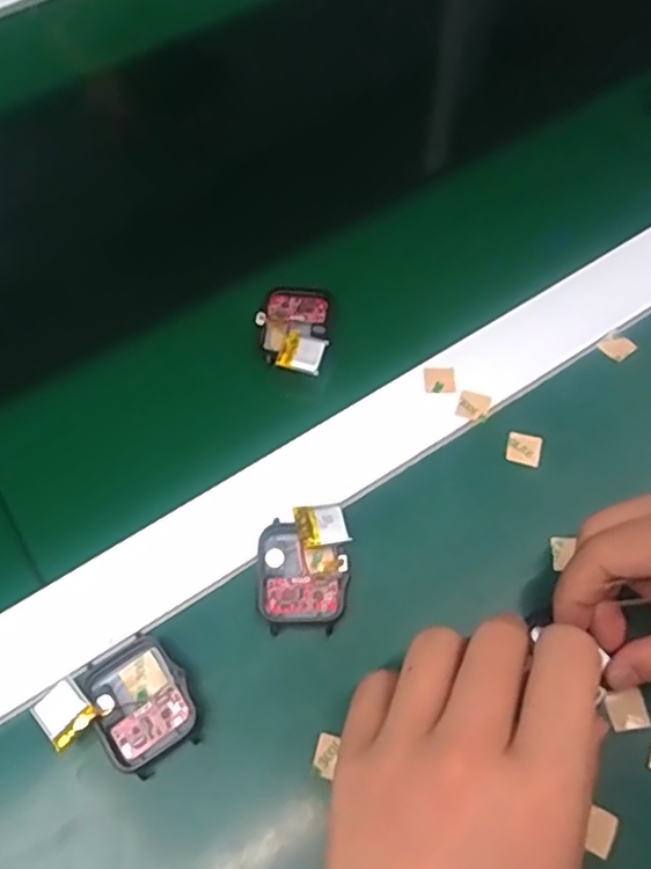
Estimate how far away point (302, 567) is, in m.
0.29
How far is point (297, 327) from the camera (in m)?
0.35
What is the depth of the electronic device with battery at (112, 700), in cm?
27.4
